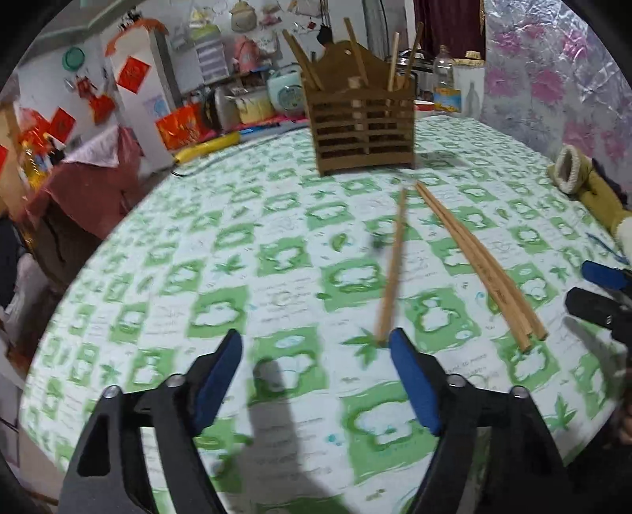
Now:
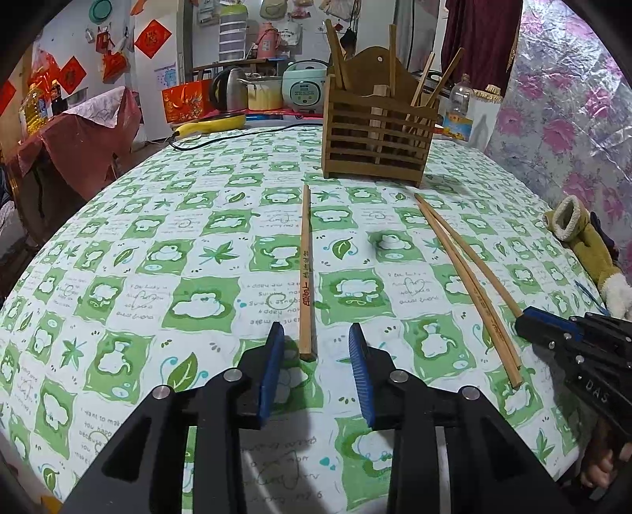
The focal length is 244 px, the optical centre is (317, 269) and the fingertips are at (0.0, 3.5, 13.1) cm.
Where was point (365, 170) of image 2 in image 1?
[358, 162]
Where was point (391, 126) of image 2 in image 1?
[373, 114]
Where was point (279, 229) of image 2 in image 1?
[281, 234]
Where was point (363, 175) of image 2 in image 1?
[356, 167]
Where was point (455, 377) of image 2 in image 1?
[458, 348]
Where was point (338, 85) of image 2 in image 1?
[312, 88]
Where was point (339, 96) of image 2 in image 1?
[316, 98]
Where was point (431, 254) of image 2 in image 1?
[428, 231]
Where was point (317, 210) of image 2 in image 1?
[315, 209]
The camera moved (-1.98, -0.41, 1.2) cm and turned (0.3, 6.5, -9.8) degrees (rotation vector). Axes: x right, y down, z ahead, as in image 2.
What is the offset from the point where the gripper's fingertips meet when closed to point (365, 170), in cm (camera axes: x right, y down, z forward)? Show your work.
In image 1: (358, 162)
Lens distortion: small
Without the rotation = (358, 162) rotated by (-0.3, -6.5, 9.8) degrees = (347, 171)
Disparity in x = 347 − 365 = -18 px
Pixels from centre = 347 − 317 = 30 px
Depth = (focal length × move right − pixels from centre × move ahead) / disparity = (244 × (-1.98) − 30 × 1.2) / (-18) = (-483.12 − 36) / (-18) = -519.12 / (-18) = 28.8 cm
Right of the camera ≈ 6.2 cm
Down from the camera ≈ -12.7 cm
Offset = (right, down, depth) − fingertips = (6.2, -12.7, 28.8) − (0.0, 3.5, 13.1) = (6.2, -16.2, 15.7) cm
Between the fingers? no
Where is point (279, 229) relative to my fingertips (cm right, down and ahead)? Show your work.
In image 1: (281, 234)
Lens distortion: small
Without the rotation = (281, 234) rotated by (-0.3, -6.5, 9.8) degrees = (259, 226)
Disparity in x = 259 − 279 = -20 px
Pixels from centre = 259 − 317 = -58 px
Depth = (focal length × move right − pixels from centre × move ahead) / disparity = (244 × (-1.98) − (-58) × 1.2) / (-20) = (-483.12 − (-69.6)) / (-20) = -413.52 / (-20) = 20.7 cm
Right of the camera ≈ -3.3 cm
Down from the camera ≈ -3.5 cm
Offset = (right, down, depth) − fingertips = (-3.3, -3.5, 20.7) − (0.0, 3.5, 13.1) = (-3.3, -7.0, 7.6) cm
Between the fingers? no
